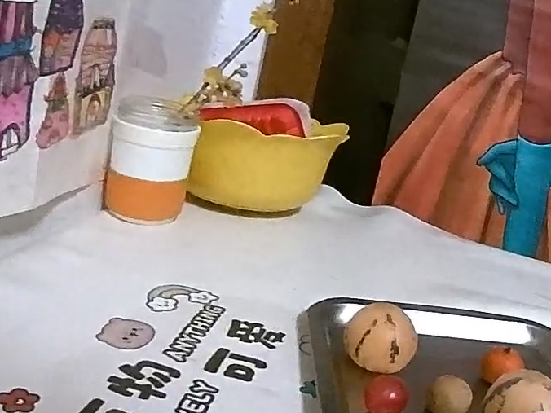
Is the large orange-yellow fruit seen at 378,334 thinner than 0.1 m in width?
yes

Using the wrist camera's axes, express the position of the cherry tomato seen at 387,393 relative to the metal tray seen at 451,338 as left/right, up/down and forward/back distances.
0.060 m left, 0.016 m down and 0.123 m back

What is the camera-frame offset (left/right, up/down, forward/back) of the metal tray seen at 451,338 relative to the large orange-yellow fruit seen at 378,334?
0.061 m right, 0.012 m down and 0.079 m forward

